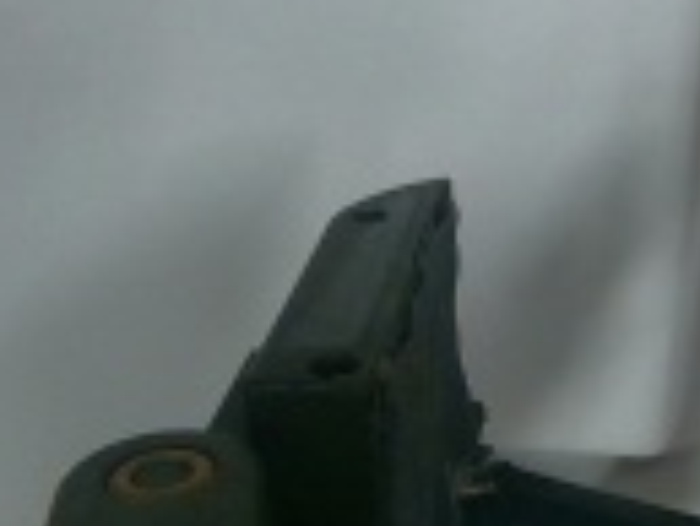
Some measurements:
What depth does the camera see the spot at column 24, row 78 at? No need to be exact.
143 millimeters
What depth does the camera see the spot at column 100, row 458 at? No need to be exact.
79 millimeters
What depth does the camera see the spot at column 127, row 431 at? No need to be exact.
154 millimeters
